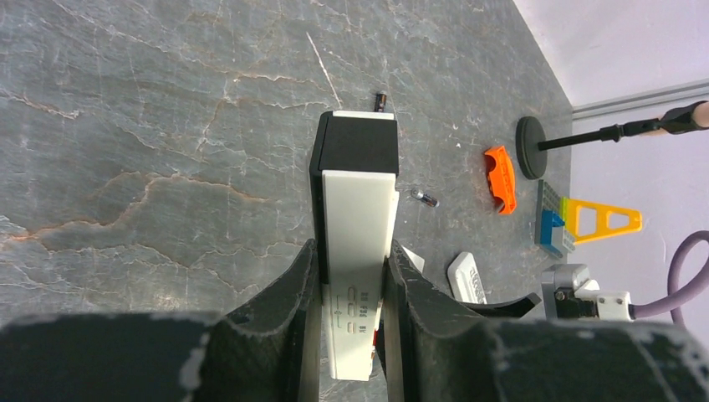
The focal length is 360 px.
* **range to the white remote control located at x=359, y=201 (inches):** 3.8
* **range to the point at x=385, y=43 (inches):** 15.0
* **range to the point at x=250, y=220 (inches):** 10.3
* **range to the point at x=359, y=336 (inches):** 6.0
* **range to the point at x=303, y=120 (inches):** 11.8
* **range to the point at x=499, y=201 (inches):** 22.0
